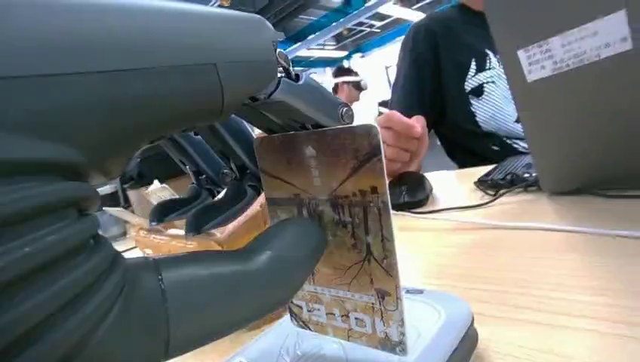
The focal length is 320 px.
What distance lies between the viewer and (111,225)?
0.825m

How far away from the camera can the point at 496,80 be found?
0.663 m

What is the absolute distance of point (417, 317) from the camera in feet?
0.476

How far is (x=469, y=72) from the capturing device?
2.223ft

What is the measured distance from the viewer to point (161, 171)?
0.830 metres

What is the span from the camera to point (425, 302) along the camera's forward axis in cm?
15.4

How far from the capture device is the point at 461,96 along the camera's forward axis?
685 millimetres
